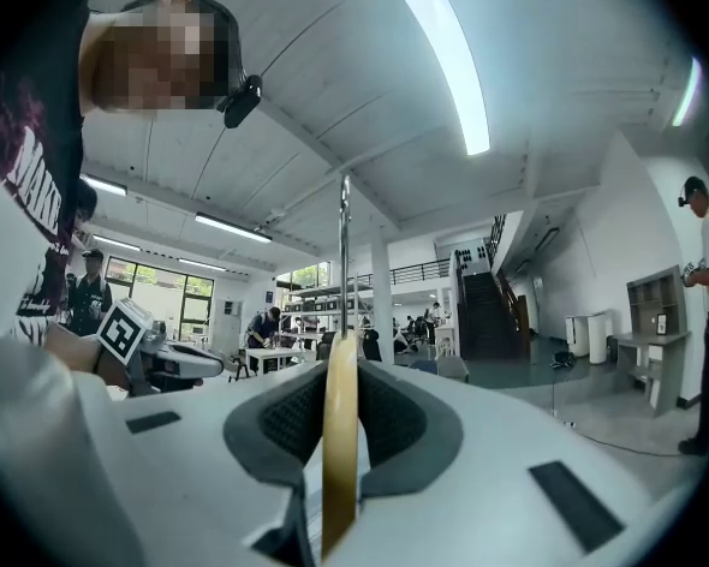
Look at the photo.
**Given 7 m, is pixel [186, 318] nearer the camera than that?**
Yes.

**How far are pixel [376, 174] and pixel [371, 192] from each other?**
0.29 m.

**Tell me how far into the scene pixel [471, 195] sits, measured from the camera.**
2.14 m.

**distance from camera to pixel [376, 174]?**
1.87 m.

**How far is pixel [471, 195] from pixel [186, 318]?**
7.47 m.

